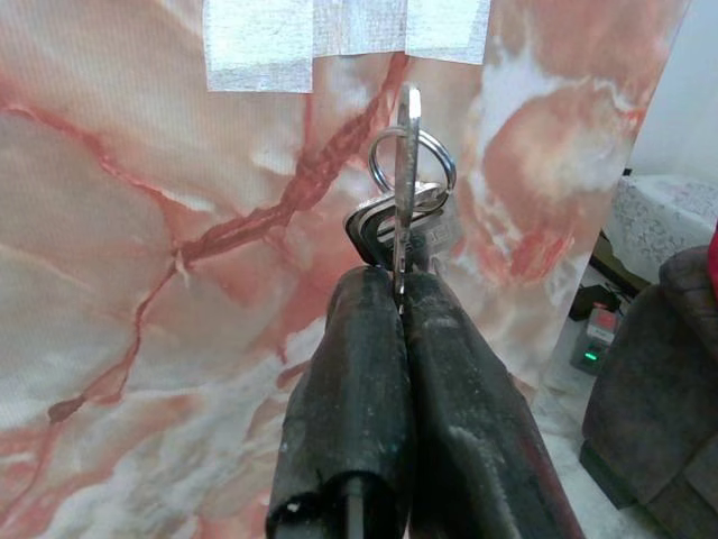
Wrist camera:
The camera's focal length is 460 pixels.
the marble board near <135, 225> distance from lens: 14.8cm
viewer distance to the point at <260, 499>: 24.8cm
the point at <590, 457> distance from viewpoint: 96.8cm
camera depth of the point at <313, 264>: 18.5cm
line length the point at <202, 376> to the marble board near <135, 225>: 7.4cm
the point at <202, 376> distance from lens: 18.9cm
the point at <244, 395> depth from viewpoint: 20.5cm
